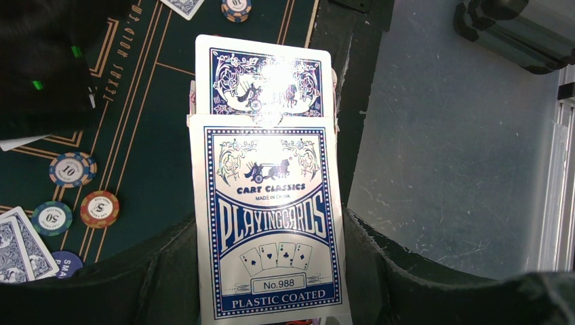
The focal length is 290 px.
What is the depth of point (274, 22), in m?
0.432
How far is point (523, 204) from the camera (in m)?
0.532
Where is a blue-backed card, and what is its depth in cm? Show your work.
Position in the image: (264, 79)
Edges: (196, 73), (332, 92)
Apparent span = sqrt((332 - 196)^2 + (92 - 73)^2) = 137 px
Actual span ≈ 6.2 cm
Depth = focal length * actual span / apparent span = 290 * 6.2 / 137 = 13.1 cm
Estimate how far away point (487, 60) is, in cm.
52.7
